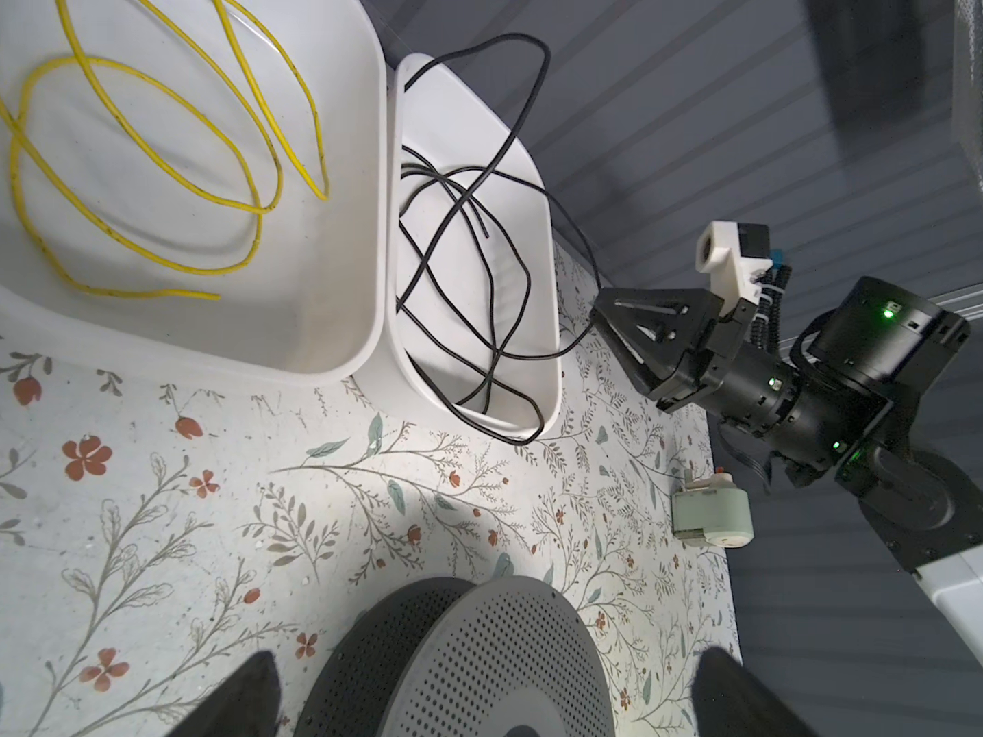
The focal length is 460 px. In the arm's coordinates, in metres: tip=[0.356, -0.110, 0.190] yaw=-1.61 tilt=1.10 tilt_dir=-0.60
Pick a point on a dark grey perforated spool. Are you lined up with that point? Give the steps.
Dark grey perforated spool: pixel (360, 675)
Where the gripper would land if lowered straight down: (197, 648)
Gap right in the picture ≈ 0.078 m
Gap up in the picture ≈ -0.015 m
Picture right, in the arm's axes = (cos(yaw), sin(yaw)) = (cos(-1.61), sin(-1.61)) = (-0.039, -0.999)
Picture up, in the arm's axes = (-sin(yaw), cos(yaw)) = (0.999, -0.039)
Move = gap right × picture right + gap up × picture up = 0.078 × (-0.039, -0.999) + (-0.015) × (0.999, -0.039) = (-0.018, -0.077) m
Target = tip + move = (0.356, -0.110) + (-0.018, -0.077) = (0.338, -0.187) m
Distance to move = √((-0.018)² + (-0.077)²) = 0.079 m
Lined up (within 0.02 m)? 0.079 ≥ 0.02, so no
